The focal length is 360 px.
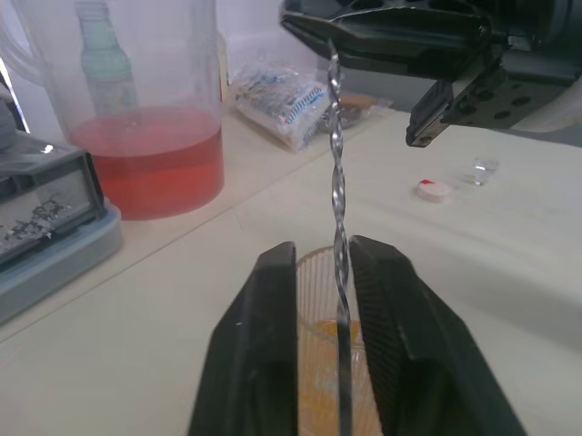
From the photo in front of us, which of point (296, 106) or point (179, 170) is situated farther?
point (296, 106)

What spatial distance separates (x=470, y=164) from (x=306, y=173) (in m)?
0.228

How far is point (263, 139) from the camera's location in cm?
56.1

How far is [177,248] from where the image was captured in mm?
340

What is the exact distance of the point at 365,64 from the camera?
0.127 metres

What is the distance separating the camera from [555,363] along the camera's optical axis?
0.233 metres

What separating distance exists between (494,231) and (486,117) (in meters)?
0.261

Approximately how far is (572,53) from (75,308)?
0.329 meters

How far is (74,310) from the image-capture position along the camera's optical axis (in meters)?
0.276

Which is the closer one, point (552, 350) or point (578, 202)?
point (552, 350)

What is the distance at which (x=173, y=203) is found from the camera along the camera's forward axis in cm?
37.4

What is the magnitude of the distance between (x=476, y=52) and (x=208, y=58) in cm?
29.3

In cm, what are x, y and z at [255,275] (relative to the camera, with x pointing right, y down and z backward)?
(-0.7, 1.2, -7.6)

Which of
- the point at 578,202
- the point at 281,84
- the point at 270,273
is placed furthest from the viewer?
the point at 281,84

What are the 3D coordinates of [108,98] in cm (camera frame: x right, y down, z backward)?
(-15.6, -10.4, -30.8)

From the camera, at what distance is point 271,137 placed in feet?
1.862

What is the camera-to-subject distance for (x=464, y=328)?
0.064m
